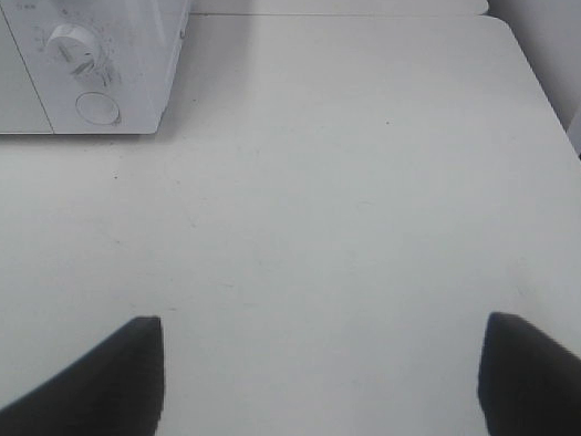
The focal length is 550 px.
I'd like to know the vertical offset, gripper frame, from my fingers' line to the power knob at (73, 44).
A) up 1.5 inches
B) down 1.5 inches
A) up 1.5 inches
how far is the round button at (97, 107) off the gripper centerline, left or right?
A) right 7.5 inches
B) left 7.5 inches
B) left 7.5 inches
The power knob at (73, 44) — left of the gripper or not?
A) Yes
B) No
A) Yes
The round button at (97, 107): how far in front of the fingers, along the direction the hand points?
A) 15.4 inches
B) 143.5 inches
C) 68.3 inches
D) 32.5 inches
A) 15.4 inches
